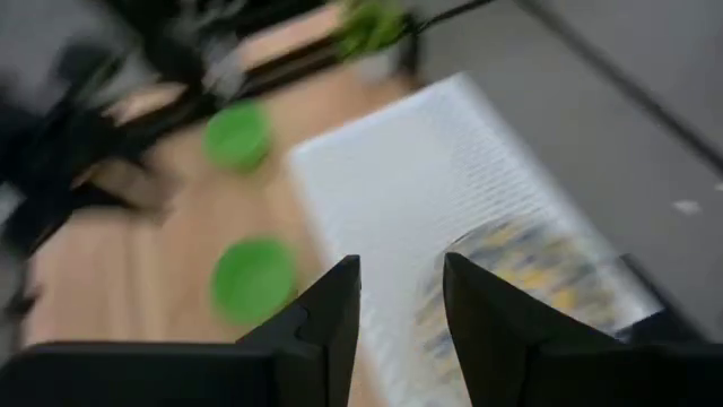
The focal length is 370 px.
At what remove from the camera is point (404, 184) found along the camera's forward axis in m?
0.401

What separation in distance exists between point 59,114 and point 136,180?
0.217 ft

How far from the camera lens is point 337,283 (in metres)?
0.084

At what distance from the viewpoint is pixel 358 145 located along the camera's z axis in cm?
43.9

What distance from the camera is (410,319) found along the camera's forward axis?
33.4 centimetres

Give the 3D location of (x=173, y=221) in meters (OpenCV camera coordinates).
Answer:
(-0.334, 0.027, 0.637)

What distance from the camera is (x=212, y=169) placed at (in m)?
0.678

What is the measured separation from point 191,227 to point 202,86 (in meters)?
0.270

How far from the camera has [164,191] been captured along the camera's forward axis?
0.312 metres

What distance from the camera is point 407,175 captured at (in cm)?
40.6

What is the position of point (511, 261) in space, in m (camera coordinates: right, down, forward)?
(0.108, 0.041, 0.269)

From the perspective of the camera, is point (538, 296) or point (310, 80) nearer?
point (538, 296)

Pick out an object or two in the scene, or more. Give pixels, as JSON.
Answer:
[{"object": "yellow bowl", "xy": [510, 271]}]

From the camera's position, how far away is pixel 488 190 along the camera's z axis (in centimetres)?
37.8

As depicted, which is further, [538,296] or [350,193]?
[350,193]

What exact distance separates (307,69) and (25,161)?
0.569 m

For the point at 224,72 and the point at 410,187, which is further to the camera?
the point at 224,72

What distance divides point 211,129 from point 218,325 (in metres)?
0.340
